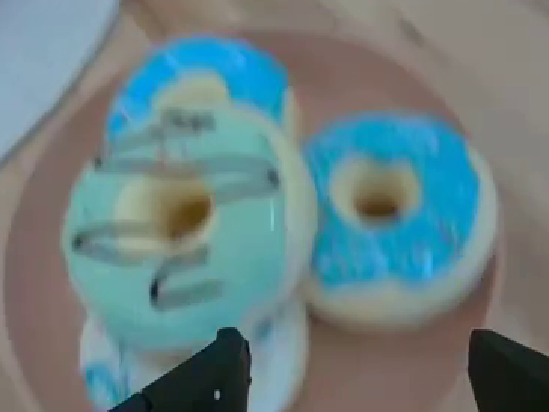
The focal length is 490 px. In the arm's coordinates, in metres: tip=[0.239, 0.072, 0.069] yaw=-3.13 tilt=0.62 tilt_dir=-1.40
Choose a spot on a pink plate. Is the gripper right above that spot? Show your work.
Pink plate: at (380, 381)
Going straight down, the gripper lands at: (364, 365)
Offset right in the picture ≈ 0.006 m
Offset up in the picture ≈ -0.006 m
Picture right, in the arm's axes = (cos(yaw), sin(yaw)) = (cos(-3.13), sin(-3.13)) = (-1.000, -0.012)
Picture up, in the arm's axes = (-sin(yaw), cos(yaw)) = (0.012, -1.000)
Move = offset right × picture right + offset up × picture up = 0.006 × (-1.000, -0.012) + (-0.006) × (0.012, -1.000) = (-0.006, 0.006) m
Goal = tip + move = (0.239, 0.072) + (-0.006, 0.006) = (0.233, 0.078) m
Length of the move = √((-0.006)² + 0.006²) = 0.008 m
Lined up (within 0.02 m)? 0.008 < 0.02, so yes
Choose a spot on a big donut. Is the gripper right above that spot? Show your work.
Big donut: at (400, 175)
Going straight down, the gripper lands at: (364, 365)
Offset right in the picture ≈ 0.014 m
Offset up in the picture ≈ 0.063 m
Picture right, in the arm's axes = (cos(yaw), sin(yaw)) = (cos(-3.13), sin(-3.13)) = (-1.000, -0.012)
Picture up, in the arm's axes = (-sin(yaw), cos(yaw)) = (0.012, -1.000)
Move = offset right × picture right + offset up × picture up = 0.014 × (-1.000, -0.012) + 0.063 × (0.012, -1.000) = (-0.013, -0.063) m
Goal = tip + move = (0.239, 0.072) + (-0.013, -0.063) = (0.226, 0.009) m
Length of the move = √((-0.013)² + (-0.063)²) = 0.064 m
Lined up (within 0.02 m)? 0.064 ≥ 0.02, so no
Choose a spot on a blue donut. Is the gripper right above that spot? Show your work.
Blue donut: at (254, 74)
Going straight down, the gripper lands at: (364, 365)
Offset right in the picture ≈ -0.041 m
Offset up in the picture ≈ 0.111 m
Picture right, in the arm's axes = (cos(yaw), sin(yaw)) = (cos(-3.13), sin(-3.13)) = (-1.000, -0.012)
Picture up, in the arm's axes = (-sin(yaw), cos(yaw)) = (0.012, -1.000)
Move = offset right × picture right + offset up × picture up = -0.041 × (-1.000, -0.012) + 0.111 × (0.012, -1.000) = (0.042, -0.111) m
Goal = tip + move = (0.239, 0.072) + (0.042, -0.111) = (0.281, -0.039) m
Length of the move = √(0.042² + (-0.111)²) = 0.119 m
Lined up (within 0.02 m)? 0.119 ≥ 0.02, so no
